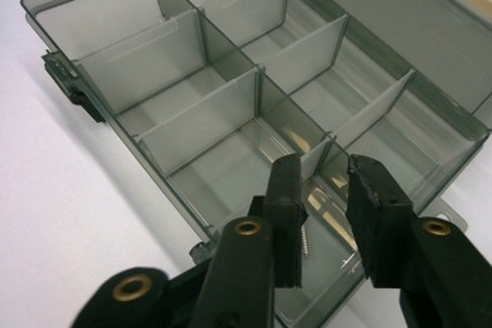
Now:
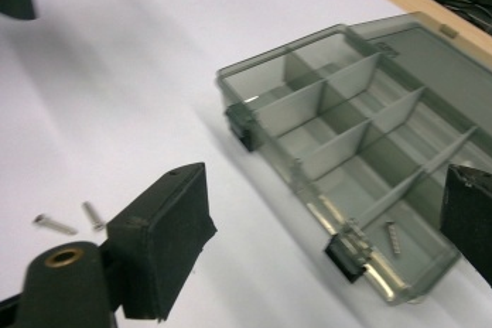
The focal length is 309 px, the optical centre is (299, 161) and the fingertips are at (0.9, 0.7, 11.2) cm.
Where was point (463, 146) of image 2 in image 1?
[400, 96]
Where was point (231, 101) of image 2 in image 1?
[47, 48]
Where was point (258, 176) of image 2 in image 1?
[113, 155]
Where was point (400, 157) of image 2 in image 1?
[306, 121]
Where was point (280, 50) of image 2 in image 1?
out of view
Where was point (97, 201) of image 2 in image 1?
out of view
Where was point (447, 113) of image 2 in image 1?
[378, 52]
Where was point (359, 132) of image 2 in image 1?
[249, 85]
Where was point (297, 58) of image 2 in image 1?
out of view
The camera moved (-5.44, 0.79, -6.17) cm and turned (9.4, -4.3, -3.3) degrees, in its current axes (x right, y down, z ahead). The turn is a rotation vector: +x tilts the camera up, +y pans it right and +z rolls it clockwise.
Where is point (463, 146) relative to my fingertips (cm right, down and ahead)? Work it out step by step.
In image 1: (400, 96)
Lens distortion: small
Without the rotation = (400, 96) rotated by (-9.4, 4.3, 3.3) degrees = (426, 153)
Disparity in x = 426 - 463 = -37 px
Pixels from centre = 426 - 299 = 127 px
Depth = (focal length × move right - pixels from centre × move ahead) / disparity = (309 × (-5.44) - 127 × (-6.17)) / (-37) = (-1680.96 - (-783.59)) / (-37) = -897.37 / (-37) = 24.3 cm
Right of the camera ≈ 13.1 cm
Down from the camera ≈ -1.2 cm
From the fingertips = (right, down, depth) - fingertips = (13.1, -1.2, 24.3) - (0.9, 0.7, 11.2) = (12.2, -1.9, 13.1) cm
Is that point where the fingertips would close? no
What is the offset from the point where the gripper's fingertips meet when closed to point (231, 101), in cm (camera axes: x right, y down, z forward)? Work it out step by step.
In image 1: (47, 48)
Lens distortion: small
Without the rotation = (47, 48) rotated by (-9.4, 4.3, 3.3) degrees = (98, 95)
Disparity in x = 98 - 231 = -133 px
Pixels from centre = 98 - 299 = -201 px
Depth = (focal length × move right - pixels from centre × move ahead) / disparity = (309 × (-5.44) - (-201) × (-6.17)) / (-133) = (-1680.96 - 1240.17) / (-133) = -2921.13 / (-133) = 22.0 cm
Right of the camera = (x - centre x) × depth / focal length = (231 - 299) × 22.0 / 309 = -4.8 cm
Down from the camera = (y - centre y) × depth / focal length = (101 - 161) × 22.0 / 309 = -4.3 cm
From the fingertips = (right, down, depth) - fingertips = (-4.8, -4.3, 22.0) - (0.9, 0.7, 11.2) = (-5.7, -5.0, 10.8) cm
Is that point where the fingertips would close? no
